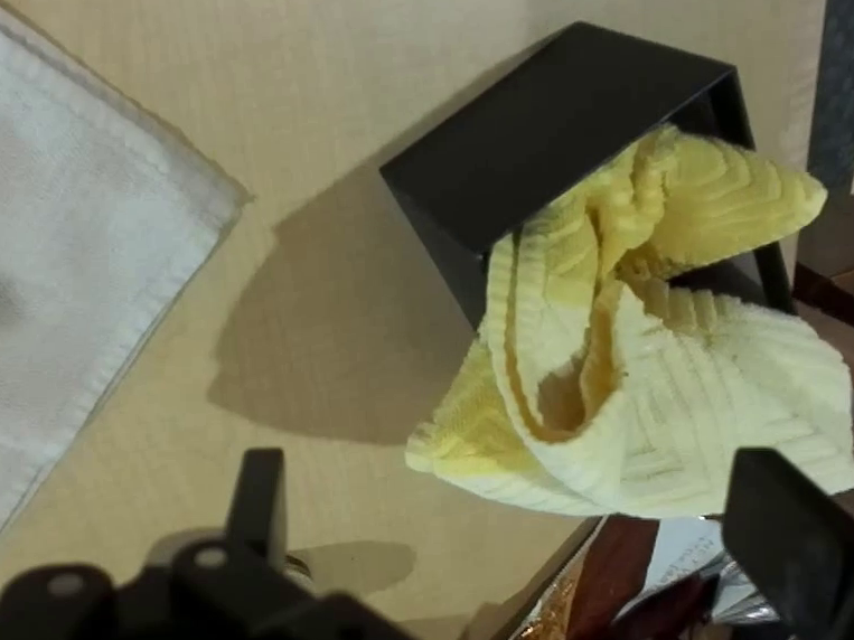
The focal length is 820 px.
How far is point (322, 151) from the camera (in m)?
0.388
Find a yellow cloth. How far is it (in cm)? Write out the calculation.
Pixel: (632, 375)
Edge pixels: (597, 170), (640, 515)
Apparent size = √((640 − 597)² + (515 − 170)²) = 348 px
Physical size ≈ 13.5 cm
Depth = focal length × physical size ÷ apparent size = 820 × 13.5 ÷ 348 = 31.8 cm
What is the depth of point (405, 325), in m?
0.456
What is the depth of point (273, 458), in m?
0.147
